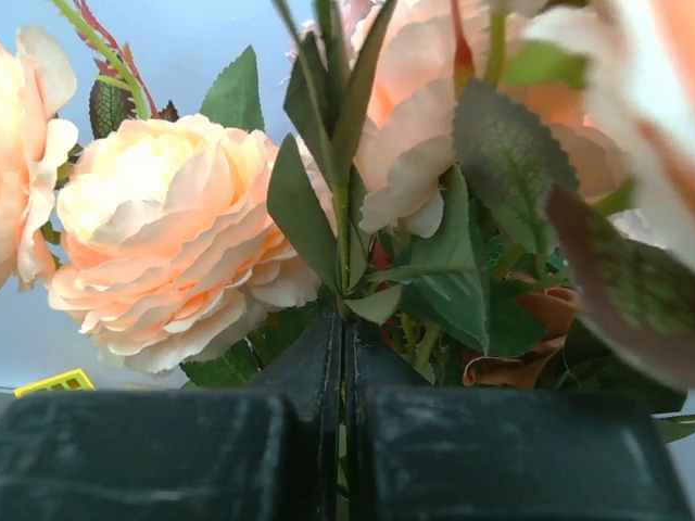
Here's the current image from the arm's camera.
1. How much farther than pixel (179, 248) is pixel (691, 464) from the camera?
14.6 in.
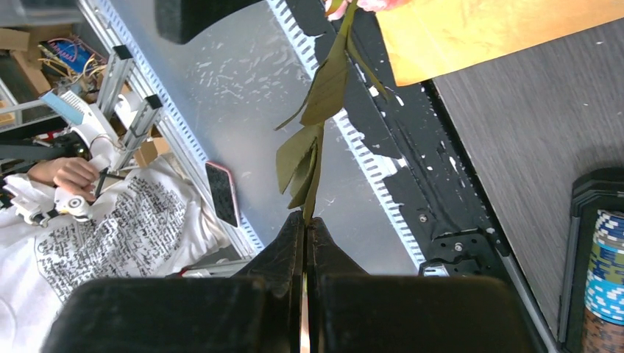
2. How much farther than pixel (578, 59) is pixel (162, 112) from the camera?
16.6 in.
